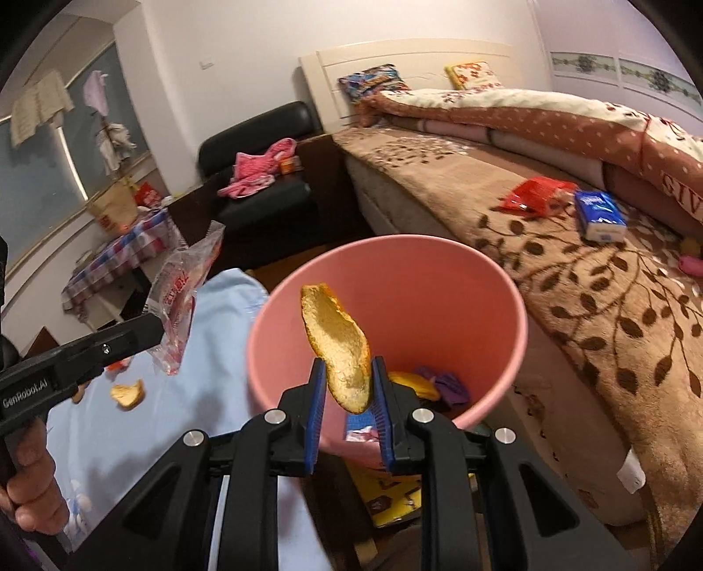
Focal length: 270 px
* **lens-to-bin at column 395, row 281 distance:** 299 millimetres
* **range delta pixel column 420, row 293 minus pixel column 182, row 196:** -797 millimetres
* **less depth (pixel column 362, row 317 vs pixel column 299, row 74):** Pixel column 362, row 317
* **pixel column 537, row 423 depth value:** 265 millimetres
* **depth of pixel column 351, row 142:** 1065 millimetres
